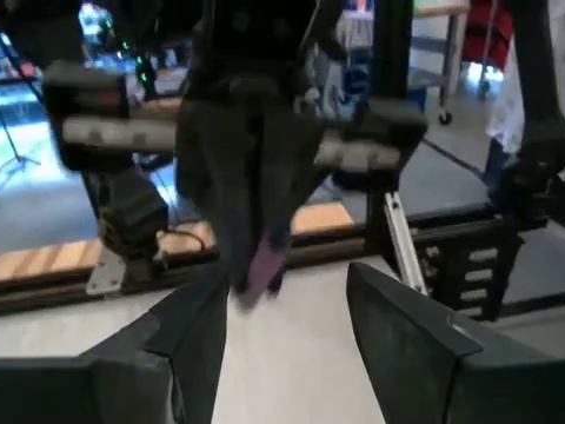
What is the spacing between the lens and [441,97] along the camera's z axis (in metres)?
3.77

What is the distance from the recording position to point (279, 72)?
21.7 cm

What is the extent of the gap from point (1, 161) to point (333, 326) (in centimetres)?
383.2

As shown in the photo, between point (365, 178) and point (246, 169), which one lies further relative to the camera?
point (365, 178)

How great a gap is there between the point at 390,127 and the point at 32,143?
400.1 cm

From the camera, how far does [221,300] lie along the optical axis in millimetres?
91

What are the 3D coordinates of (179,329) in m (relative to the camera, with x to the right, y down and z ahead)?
(-0.018, 0.021, 0.066)

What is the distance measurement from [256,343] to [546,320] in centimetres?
151.9

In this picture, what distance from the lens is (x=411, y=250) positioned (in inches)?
20.85

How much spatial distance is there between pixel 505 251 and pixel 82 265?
0.70m

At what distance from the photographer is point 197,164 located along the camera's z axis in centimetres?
19.6

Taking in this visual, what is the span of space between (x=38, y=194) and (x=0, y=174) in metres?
0.67

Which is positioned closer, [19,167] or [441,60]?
[19,167]

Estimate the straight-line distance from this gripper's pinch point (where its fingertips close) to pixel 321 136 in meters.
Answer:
0.11

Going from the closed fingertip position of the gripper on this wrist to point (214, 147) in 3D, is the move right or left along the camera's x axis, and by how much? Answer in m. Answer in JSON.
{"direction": "left", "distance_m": 0.035}

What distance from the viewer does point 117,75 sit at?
18.4 centimetres

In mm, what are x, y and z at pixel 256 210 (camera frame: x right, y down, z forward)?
(-12, -1, 172)

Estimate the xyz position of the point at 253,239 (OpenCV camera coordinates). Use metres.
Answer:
(-0.013, 0.012, 0.164)

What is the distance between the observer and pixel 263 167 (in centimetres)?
18.5

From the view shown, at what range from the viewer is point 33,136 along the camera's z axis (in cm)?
340.7

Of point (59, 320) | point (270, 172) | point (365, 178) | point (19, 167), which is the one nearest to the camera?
point (270, 172)

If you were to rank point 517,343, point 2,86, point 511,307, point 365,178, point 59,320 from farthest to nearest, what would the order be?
point 2,86
point 511,307
point 59,320
point 365,178
point 517,343

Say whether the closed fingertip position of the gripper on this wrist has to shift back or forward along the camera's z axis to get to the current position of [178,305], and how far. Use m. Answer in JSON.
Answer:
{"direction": "back", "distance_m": 0.033}

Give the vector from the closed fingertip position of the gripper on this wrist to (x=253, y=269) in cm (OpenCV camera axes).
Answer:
(-1.3, 0.4, 4.8)

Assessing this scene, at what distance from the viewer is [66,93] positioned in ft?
0.58
